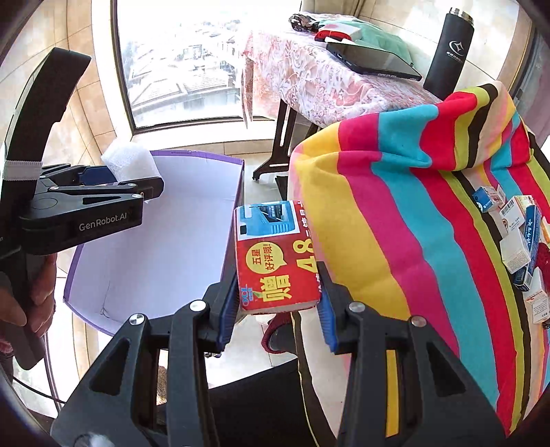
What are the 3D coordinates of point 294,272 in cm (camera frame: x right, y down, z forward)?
(0.9, 2.5, 10.2)

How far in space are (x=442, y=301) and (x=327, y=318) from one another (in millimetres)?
127

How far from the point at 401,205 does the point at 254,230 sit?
147 mm

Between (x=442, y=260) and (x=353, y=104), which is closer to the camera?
(x=442, y=260)

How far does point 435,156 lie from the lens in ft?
0.60

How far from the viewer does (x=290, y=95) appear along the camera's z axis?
0.36 m

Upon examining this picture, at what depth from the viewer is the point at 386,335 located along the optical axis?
2.58 inches

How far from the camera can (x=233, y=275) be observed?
104mm

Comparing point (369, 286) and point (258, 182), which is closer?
point (369, 286)

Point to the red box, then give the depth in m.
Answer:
[277,256], 0.105 m

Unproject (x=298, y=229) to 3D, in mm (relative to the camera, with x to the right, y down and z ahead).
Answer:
(11, 4, 111)

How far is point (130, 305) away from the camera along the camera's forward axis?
26.7 centimetres

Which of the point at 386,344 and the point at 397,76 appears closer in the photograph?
the point at 386,344

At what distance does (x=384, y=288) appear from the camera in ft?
0.45

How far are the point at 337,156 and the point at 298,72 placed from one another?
25.0 centimetres

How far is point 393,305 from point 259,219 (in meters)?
0.12

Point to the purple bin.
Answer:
(237, 179)

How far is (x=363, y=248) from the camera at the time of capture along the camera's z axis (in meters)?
0.16

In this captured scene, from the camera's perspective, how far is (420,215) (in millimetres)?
174
